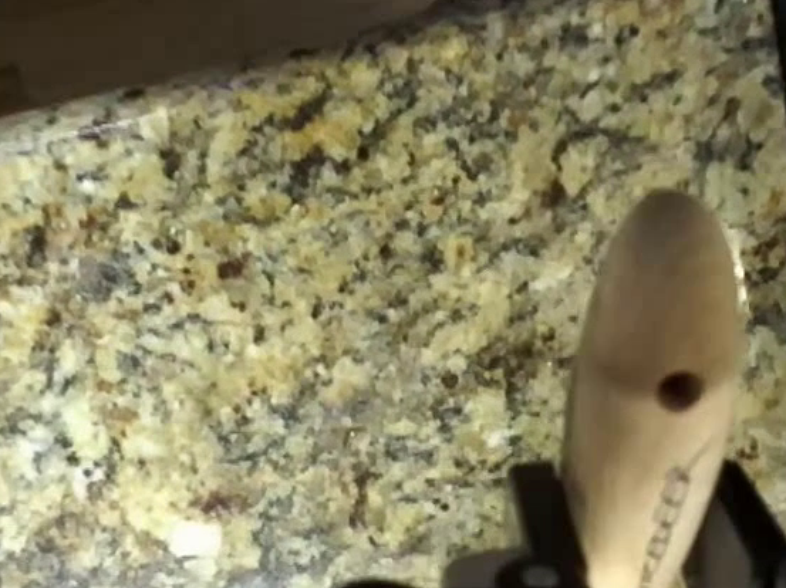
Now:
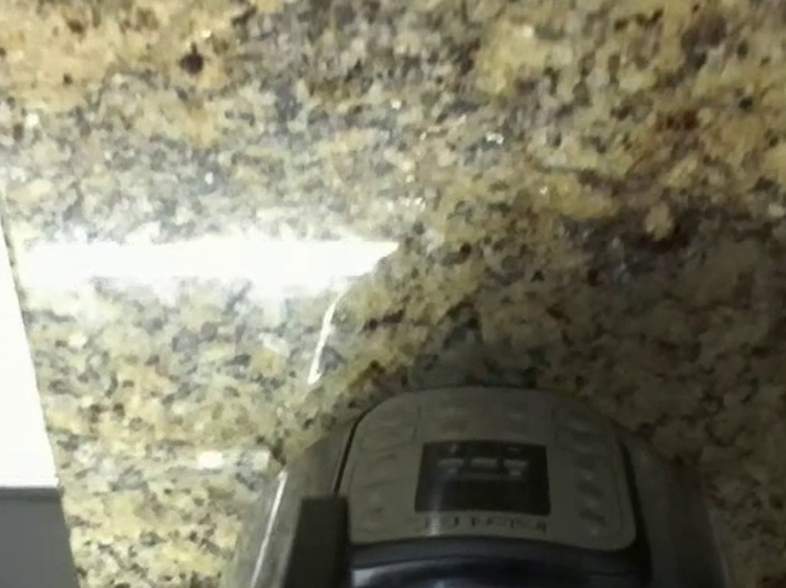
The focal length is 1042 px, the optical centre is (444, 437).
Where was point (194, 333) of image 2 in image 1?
out of view
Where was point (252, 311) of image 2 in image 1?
out of view
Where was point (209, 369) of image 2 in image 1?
out of view
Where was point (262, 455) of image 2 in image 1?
out of view
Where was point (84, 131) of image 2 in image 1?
out of view
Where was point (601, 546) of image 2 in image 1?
out of view
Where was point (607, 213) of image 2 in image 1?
out of view
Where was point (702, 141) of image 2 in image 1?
out of view
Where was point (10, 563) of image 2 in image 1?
out of view
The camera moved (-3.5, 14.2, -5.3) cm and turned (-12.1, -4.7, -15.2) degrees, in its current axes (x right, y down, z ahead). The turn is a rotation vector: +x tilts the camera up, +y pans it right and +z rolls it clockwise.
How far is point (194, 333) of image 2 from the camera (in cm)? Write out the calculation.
In image 1: out of view, so can't triangulate
Estimated depth ≈ 47.5 cm
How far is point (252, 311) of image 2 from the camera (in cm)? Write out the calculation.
In image 1: out of view, so can't triangulate
Estimated depth ≈ 46.9 cm
